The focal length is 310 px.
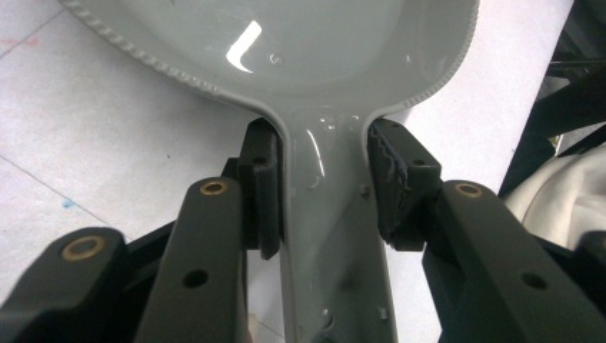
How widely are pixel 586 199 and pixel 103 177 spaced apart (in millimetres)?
358

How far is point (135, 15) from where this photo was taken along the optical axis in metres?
0.098

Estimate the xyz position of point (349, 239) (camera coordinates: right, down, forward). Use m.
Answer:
(0.013, 0.019, 0.087)

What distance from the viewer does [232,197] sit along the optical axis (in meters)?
0.073

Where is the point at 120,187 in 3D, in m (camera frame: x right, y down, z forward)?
(-0.061, 0.005, 0.103)

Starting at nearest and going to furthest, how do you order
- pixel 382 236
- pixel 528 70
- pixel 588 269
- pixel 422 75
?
pixel 588 269 < pixel 382 236 < pixel 422 75 < pixel 528 70

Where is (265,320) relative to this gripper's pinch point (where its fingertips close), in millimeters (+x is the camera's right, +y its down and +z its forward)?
(-24, 54, 4)

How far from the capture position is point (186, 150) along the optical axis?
11.3 centimetres

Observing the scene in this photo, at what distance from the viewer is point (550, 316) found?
47mm

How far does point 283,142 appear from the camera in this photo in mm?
93

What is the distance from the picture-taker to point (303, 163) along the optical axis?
0.093 m

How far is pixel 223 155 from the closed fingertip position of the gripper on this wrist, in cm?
4.1

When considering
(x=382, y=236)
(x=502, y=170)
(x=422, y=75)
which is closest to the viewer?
(x=382, y=236)

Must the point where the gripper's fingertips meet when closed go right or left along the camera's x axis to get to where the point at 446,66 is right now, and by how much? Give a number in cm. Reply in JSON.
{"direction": "right", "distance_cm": 4.1}

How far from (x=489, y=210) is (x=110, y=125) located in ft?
0.379

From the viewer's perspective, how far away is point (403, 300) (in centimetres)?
14.1

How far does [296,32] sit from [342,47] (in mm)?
20

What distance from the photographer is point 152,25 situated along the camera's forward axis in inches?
3.94

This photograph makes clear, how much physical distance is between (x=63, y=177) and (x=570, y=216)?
1.153 feet

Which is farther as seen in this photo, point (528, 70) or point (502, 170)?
point (528, 70)

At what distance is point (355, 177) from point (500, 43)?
16.9cm

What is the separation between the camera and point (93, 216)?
0.325ft

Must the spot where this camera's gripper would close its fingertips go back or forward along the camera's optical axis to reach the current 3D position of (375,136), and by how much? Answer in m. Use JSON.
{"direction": "back", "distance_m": 0.018}

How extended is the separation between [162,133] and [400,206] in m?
0.084

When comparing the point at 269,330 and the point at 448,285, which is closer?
the point at 448,285

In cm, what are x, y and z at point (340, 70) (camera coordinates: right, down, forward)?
(1.5, -4.1, 12.5)

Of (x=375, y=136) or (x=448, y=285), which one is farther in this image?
(x=375, y=136)
